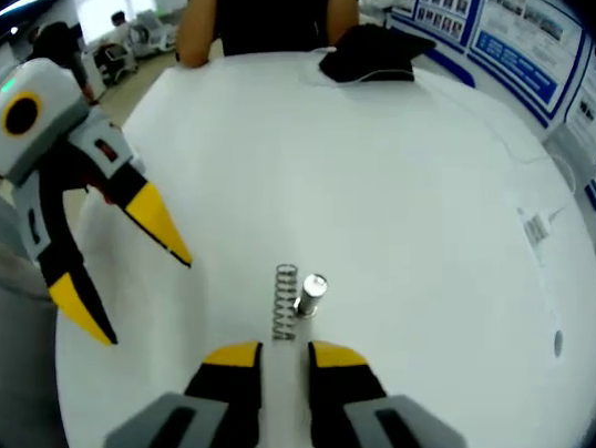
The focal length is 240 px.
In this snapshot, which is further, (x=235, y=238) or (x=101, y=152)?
(x=235, y=238)

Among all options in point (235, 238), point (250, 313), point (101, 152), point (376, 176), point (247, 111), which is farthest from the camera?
point (247, 111)

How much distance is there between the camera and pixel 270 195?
207mm

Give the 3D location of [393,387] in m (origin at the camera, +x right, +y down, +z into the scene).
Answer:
(0.070, 0.115, 0.126)

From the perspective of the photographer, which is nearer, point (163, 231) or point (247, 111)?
point (163, 231)

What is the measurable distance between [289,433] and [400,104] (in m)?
0.439

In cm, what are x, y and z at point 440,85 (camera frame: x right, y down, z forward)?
(36.4, -35.1, 43.4)

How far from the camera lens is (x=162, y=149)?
239mm

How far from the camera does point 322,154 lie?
0.239 metres

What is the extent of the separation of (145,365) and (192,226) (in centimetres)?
12.1

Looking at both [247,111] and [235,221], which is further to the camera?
[247,111]

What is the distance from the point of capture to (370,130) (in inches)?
10.75

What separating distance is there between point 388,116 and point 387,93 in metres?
0.092

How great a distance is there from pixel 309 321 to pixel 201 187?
0.154 metres

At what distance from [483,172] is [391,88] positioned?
228 millimetres

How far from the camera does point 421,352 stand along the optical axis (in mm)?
140

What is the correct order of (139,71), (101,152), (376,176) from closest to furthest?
(101,152)
(376,176)
(139,71)

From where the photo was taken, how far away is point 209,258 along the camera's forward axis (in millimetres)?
171

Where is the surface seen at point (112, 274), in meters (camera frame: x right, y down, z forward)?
(-0.163, 0.043, 0.154)

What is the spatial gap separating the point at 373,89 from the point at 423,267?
326mm

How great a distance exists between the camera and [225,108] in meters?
0.286

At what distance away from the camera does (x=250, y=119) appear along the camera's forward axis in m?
0.271

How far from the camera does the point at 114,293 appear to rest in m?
0.146
